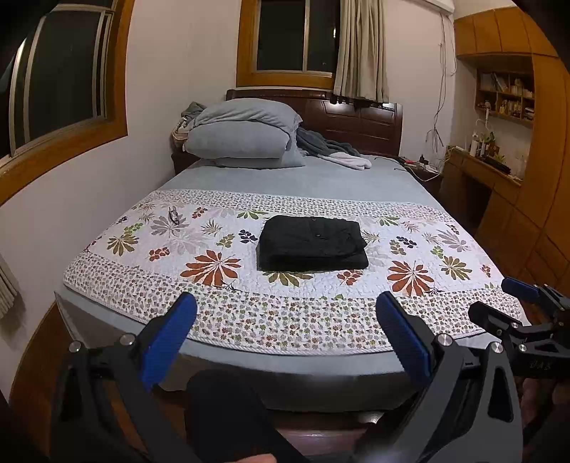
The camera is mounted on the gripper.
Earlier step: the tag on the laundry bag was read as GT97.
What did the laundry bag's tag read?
GT97
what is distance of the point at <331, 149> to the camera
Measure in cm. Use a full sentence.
From the lens, the point at <331, 149> is about 160.9 cm away.
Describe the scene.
A bedroom with white walls, wood-framed windows and wooden cabinets on the right. A large bed is covered with a floral printed cloth, with a folded black cloth item in the middle and grey pillows near the headboard. Black gripper parts with blue pads show at the bottom and right edges.
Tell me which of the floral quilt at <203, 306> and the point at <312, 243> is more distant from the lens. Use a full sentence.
Between the floral quilt at <203, 306> and the point at <312, 243>, the object deeper in the scene is the point at <312, 243>.
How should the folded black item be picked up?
Grip its edges gently and keep it folded.
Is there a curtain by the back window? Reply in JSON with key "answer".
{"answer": "yes"}
